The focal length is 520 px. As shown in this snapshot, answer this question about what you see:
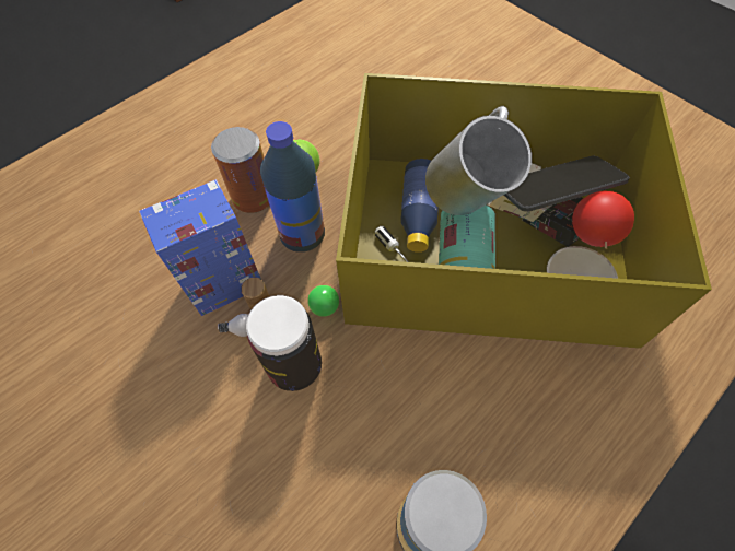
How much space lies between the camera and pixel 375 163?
0.848 meters

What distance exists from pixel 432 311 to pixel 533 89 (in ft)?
1.092

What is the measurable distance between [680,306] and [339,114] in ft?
2.003

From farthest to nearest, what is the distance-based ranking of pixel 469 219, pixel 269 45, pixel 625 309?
pixel 269 45
pixel 469 219
pixel 625 309

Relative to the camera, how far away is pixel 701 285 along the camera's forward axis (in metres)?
0.540

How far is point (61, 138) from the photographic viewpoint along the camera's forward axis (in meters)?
0.891

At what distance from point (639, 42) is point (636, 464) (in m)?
2.443

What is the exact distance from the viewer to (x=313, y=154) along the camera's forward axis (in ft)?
2.622

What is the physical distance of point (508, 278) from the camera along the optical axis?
560 millimetres

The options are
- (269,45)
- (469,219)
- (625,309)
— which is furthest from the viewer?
(269,45)

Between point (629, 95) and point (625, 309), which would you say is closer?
point (625, 309)

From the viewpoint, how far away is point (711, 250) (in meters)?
0.758

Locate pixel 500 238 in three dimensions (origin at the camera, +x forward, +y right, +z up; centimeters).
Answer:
(77.2, 20.0, 5.5)

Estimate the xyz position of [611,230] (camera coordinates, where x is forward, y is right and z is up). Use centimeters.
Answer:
(65.0, 31.1, 5.8)

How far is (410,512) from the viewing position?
464 mm

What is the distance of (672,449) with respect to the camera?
2.040 ft

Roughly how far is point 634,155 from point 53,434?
0.862 meters

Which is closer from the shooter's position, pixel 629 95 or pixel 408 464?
pixel 408 464

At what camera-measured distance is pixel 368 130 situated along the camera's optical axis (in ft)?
2.575

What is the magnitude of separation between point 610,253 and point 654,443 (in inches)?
10.71

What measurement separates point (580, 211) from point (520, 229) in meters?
0.120

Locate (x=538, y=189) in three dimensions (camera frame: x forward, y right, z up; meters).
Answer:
(0.674, 0.226, 0.113)

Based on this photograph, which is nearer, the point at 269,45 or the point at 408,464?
the point at 408,464
